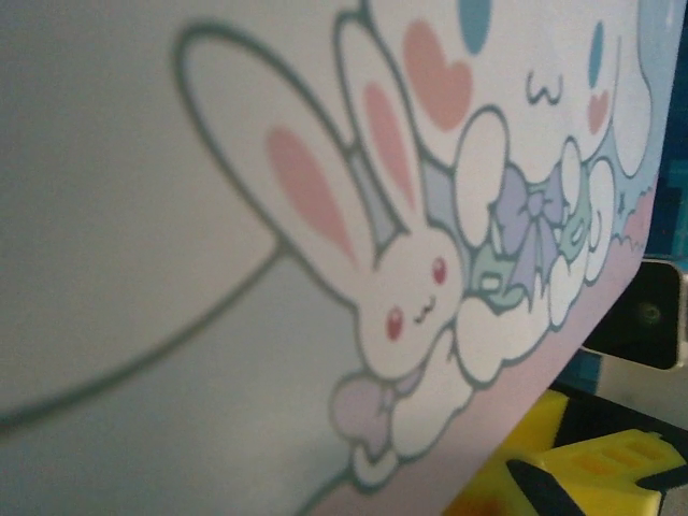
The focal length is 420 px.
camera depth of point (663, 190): 52.8 centimeters
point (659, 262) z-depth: 15.8 centimeters
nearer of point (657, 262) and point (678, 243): Point (657, 262)
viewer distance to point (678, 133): 51.7 centimeters
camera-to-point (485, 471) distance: 5.9 centimeters
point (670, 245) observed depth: 52.9 centimeters
